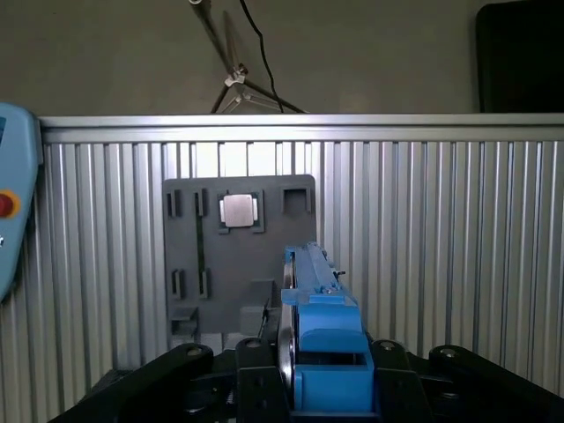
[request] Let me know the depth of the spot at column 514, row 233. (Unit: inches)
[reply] 18.9 in
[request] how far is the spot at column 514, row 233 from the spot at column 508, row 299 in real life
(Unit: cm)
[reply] 9.4 cm
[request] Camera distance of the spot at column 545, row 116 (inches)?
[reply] 18.6 in
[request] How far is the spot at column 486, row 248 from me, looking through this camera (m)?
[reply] 0.480 m
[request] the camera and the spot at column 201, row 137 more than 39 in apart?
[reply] no
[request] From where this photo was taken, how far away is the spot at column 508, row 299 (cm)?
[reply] 48.5 cm
